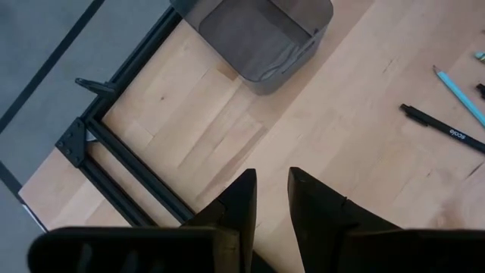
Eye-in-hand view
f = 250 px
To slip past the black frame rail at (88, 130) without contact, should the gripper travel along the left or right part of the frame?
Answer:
right
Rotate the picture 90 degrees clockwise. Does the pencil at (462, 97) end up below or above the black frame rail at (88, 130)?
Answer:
below
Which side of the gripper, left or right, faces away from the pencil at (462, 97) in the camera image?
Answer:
left
